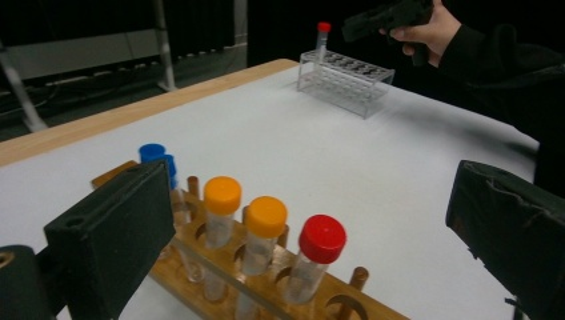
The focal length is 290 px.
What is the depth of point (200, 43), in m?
2.423
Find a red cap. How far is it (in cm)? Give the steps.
Location: (323, 239)
Endpoints: (312, 259), (333, 217)
Apparent size = √((333 - 312)² + (259 - 217)²) = 47 px
Real size ≈ 2.2 cm
Depth = focal length × real size / apparent size = 290 × 2.2 / 47 = 13.6 cm
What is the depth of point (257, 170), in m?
0.374
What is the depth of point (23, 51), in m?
1.310
